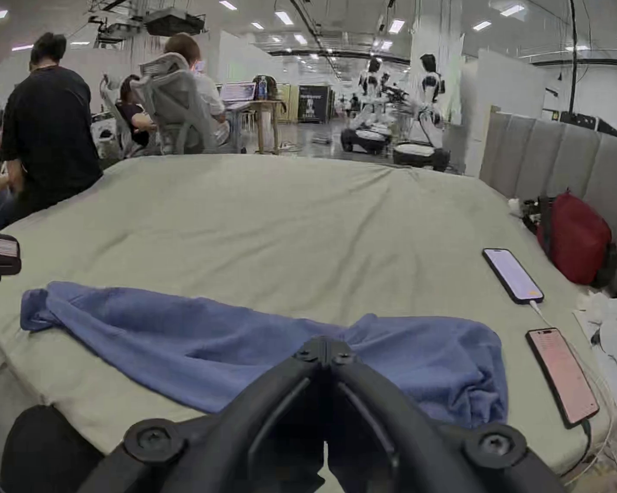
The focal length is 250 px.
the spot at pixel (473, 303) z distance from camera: 32 cm
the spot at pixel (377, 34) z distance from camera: 498 cm
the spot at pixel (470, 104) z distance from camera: 230 cm
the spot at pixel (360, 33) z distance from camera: 516 cm
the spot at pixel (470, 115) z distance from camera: 232 cm
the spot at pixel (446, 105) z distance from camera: 261 cm
